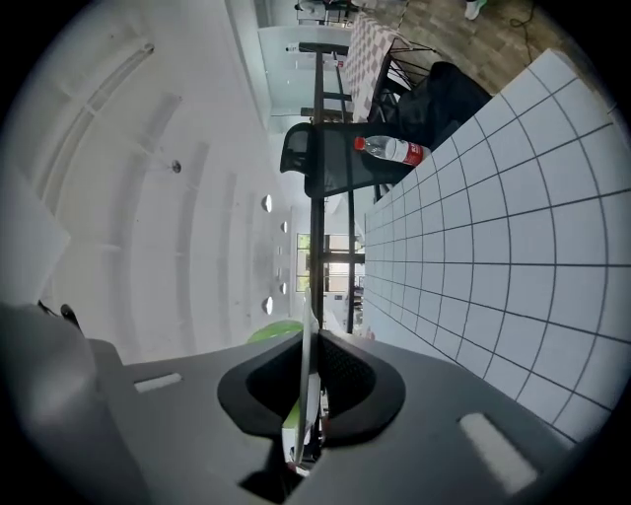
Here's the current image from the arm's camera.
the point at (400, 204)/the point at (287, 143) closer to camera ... The point at (400, 204).
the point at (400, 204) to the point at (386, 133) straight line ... 457 millimetres.
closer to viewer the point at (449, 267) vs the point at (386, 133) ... The point at (449, 267).
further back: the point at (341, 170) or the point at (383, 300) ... The point at (341, 170).
